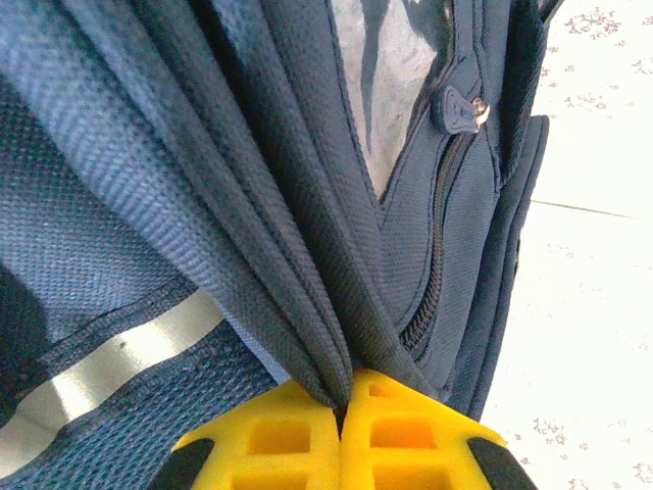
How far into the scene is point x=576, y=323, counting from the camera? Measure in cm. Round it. 65 cm
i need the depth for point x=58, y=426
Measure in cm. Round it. 10 cm
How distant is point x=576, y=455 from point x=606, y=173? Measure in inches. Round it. 17 in
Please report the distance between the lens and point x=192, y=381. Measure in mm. 104 mm
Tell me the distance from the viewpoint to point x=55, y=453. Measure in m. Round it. 0.10 m
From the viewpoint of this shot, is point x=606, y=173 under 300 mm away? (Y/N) N
